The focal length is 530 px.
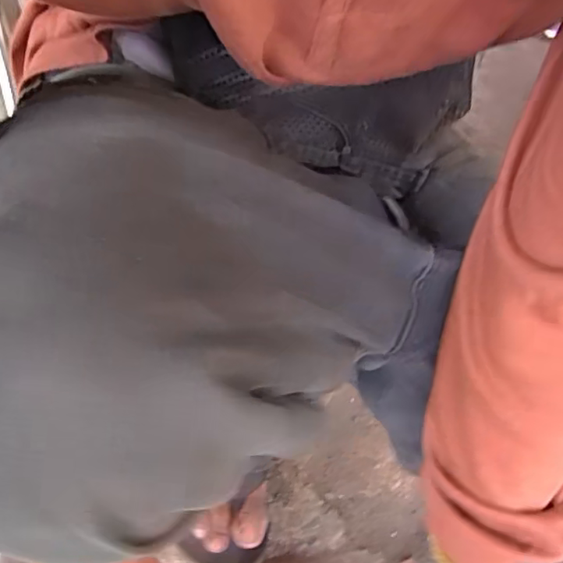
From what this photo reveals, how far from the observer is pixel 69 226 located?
15.5 cm

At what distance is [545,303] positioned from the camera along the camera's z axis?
0.253m

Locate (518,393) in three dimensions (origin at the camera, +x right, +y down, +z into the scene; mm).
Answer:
(119, 62, 278)

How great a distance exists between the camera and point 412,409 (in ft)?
1.171

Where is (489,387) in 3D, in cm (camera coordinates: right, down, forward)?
(10.7, 6.0, 28.3)

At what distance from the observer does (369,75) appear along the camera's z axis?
264 mm

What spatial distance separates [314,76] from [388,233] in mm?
77

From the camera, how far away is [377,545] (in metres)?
0.500

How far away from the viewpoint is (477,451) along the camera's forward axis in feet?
0.983

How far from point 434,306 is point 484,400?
57mm

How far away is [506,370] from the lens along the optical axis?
277mm

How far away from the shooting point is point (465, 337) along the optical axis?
287mm

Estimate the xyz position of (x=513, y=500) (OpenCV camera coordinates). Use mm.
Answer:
(134, 131, 304)

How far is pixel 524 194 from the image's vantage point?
262 mm

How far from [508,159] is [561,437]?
0.140 metres
